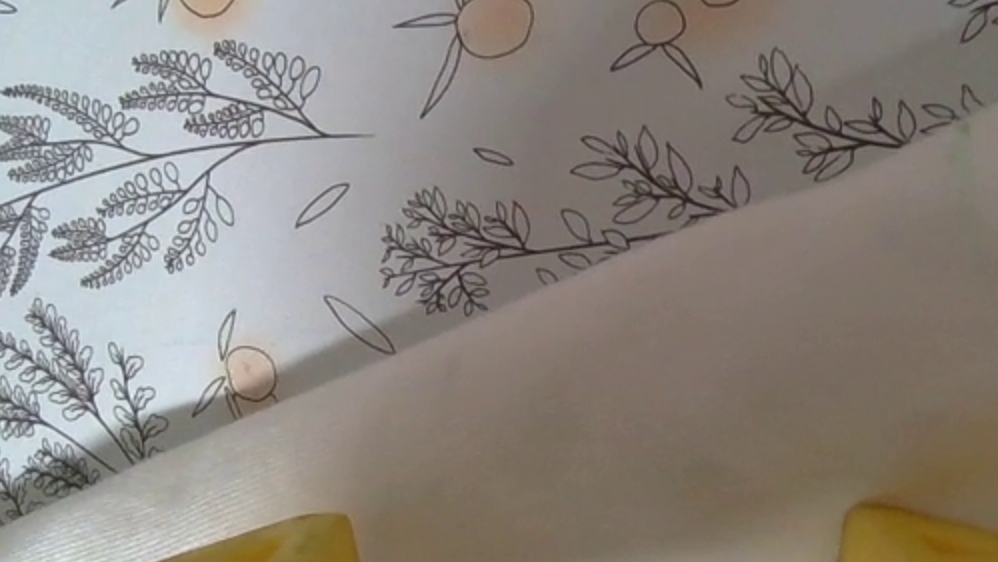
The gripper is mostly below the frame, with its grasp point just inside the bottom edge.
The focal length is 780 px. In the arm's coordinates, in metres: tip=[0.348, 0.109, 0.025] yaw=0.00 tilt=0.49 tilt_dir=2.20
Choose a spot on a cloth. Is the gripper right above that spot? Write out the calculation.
Cloth: at (597, 485)
Spot straight below the gripper: (621, 518)
Offset right in the picture ≈ -0.004 m
Offset up in the picture ≈ 0.004 m
Picture right, in the arm's axes = (cos(yaw), sin(yaw)) = (cos(0.00), sin(0.00)) = (1.000, 0.000)
Picture up, in the arm's axes = (-sin(yaw), cos(yaw)) = (0.000, 1.000)
Move = offset right · picture right + offset up · picture up = -0.004 · (1.000, 0.000) + 0.004 · (0.000, 1.000) = (-0.004, 0.004) m
Target = tip + move = (0.348, 0.109) + (-0.004, 0.004) = (0.344, 0.113) m
Length of the move = √((-0.004)² + 0.004²) = 0.006 m
Lined up (within 0.02 m)? 0.006 < 0.02, so yes
